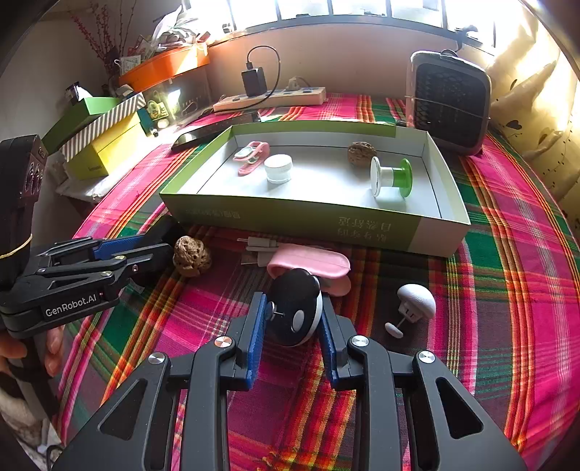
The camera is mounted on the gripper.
[INFO] pixel (413, 85) distance from viewpoint (centimeters): 19.4
[INFO] pixel (326, 291) distance from viewpoint (centimeters): 12.2
[INFO] pixel (394, 322) ↔ pixel (431, 127) distance (centimeters): 25.0
[INFO] pixel (410, 297) or pixel (431, 127) farther away: pixel (431, 127)
[INFO] pixel (394, 322) depth estimate (centimeters): 11.5
[INFO] pixel (246, 432) depth value (centimeters): 8.5
[INFO] distance camera to pixel (101, 284) (centimeters): 8.3
